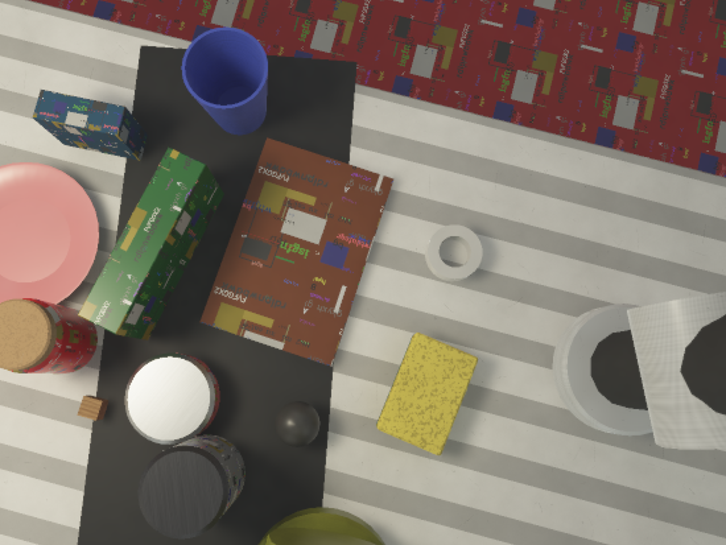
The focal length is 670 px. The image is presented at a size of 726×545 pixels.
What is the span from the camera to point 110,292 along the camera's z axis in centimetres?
57.4

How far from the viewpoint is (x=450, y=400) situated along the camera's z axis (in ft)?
2.111

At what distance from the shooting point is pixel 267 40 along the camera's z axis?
66.81 inches

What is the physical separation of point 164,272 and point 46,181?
0.569 ft

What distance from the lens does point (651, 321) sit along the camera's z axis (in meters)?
0.494

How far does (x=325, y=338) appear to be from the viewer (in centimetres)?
66.5

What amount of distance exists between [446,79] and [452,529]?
50.49 inches

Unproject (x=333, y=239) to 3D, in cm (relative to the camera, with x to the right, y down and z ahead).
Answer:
(-3.0, -3.3, 68.0)

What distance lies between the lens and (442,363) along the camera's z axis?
2.127ft

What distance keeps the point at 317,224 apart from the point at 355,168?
0.071 metres

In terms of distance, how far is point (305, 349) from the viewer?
0.663 meters

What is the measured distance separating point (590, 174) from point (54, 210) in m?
0.554

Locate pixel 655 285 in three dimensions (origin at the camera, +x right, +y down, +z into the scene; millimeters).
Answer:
(298, 14, 697)

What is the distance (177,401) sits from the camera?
24.62 inches

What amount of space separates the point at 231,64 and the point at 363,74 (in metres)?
1.074

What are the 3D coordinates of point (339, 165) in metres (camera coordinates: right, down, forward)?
(-0.024, -0.110, 0.692)

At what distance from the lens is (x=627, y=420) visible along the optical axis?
0.640 meters

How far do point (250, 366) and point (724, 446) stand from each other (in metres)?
0.412
